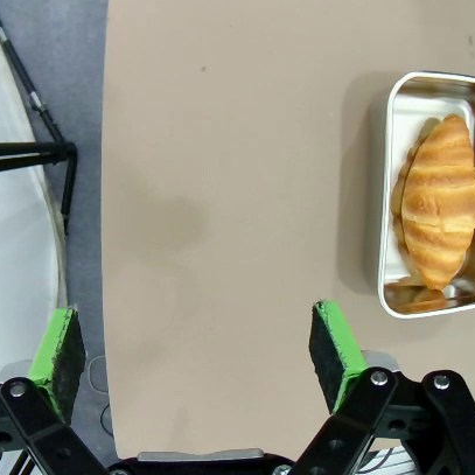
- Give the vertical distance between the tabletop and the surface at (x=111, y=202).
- 0.0cm
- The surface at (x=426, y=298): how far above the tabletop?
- 1.6cm
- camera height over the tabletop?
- 33.1cm
